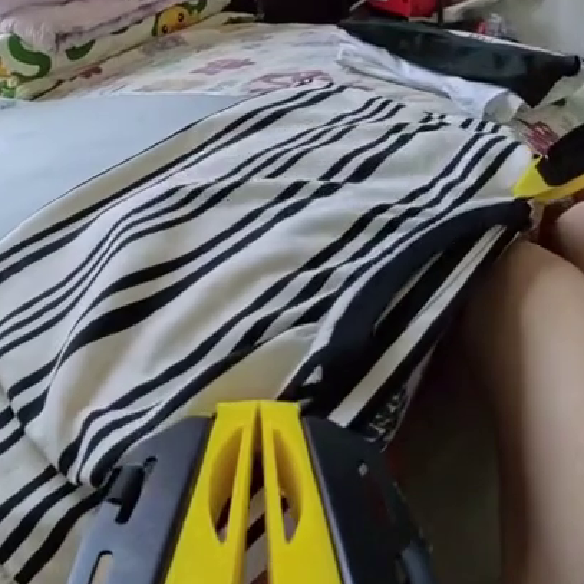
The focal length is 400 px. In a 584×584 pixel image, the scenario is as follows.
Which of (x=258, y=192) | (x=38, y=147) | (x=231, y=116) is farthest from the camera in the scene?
(x=38, y=147)

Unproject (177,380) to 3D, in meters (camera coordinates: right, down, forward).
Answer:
(-0.060, 0.045, 0.200)

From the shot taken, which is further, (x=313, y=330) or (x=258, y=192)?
(x=258, y=192)

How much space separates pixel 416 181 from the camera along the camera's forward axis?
0.34m

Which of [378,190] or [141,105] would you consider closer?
[378,190]

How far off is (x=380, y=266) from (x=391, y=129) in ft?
0.77

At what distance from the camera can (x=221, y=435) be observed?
0.10 meters

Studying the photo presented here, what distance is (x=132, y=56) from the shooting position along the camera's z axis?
4.232 feet

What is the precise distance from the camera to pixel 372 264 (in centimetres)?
25.6

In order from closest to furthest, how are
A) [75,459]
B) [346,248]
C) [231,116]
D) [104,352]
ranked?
[75,459], [104,352], [346,248], [231,116]

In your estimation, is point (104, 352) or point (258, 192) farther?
point (258, 192)

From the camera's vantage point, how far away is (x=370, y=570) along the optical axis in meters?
0.06

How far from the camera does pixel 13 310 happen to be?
262 mm

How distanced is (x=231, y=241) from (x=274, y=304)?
74 mm

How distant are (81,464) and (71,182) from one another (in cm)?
40.6

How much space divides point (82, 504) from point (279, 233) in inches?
8.44

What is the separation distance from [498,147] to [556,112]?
395 millimetres

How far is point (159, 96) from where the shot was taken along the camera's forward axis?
0.70 meters

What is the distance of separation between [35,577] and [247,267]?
0.742 feet

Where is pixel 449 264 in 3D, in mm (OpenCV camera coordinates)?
(106, -22, 267)

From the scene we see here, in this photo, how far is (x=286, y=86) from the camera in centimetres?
69.3

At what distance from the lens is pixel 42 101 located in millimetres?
1098

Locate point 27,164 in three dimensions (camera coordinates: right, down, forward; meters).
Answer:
(-0.416, -0.232, 0.566)
